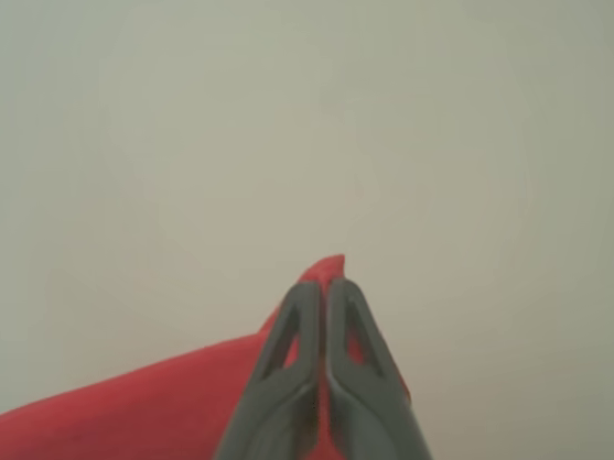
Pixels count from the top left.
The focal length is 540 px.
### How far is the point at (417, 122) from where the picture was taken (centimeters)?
Looks like 31.5 cm.

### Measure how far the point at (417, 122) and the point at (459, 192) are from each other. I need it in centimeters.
Just about 4.8 cm.

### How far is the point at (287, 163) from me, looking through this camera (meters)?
Estimated at 0.340 m.

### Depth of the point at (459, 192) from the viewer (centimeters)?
Somewhere near 31.4 cm.

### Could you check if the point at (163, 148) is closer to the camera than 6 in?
no

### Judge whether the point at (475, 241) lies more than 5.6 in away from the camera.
yes

